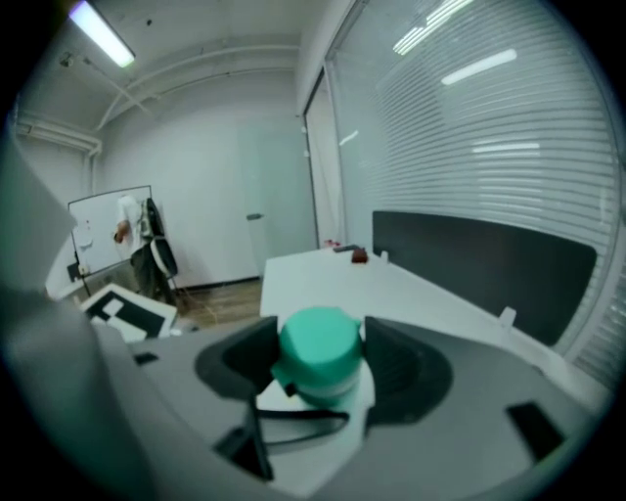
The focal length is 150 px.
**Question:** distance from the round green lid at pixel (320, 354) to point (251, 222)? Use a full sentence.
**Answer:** A straight line from the round green lid at pixel (320, 354) to point (251, 222) would be 199.8cm long.

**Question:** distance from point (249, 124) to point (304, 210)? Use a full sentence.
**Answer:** A straight line from point (249, 124) to point (304, 210) would be 139.3cm long.

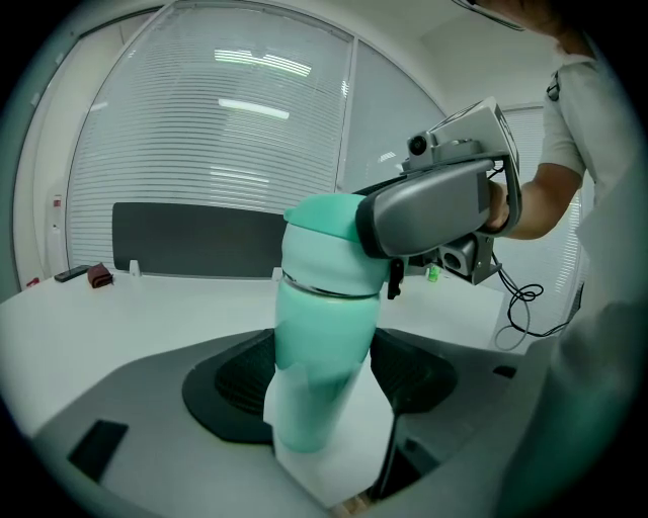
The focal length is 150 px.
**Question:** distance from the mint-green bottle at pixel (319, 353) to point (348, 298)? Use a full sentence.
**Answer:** A straight line from the mint-green bottle at pixel (319, 353) to point (348, 298) would be 3.1cm long.

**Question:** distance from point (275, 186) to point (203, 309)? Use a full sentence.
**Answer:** A straight line from point (275, 186) to point (203, 309) would be 47.3cm long.

